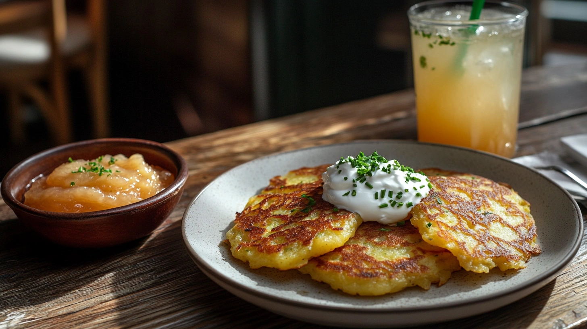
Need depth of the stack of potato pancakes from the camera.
511 millimetres
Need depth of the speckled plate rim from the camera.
447 millimetres
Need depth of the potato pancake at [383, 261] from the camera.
497 millimetres
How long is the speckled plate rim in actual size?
245 millimetres
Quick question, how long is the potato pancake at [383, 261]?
103 millimetres
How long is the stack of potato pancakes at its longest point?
210 millimetres
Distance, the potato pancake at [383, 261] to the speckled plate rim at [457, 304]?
65 millimetres
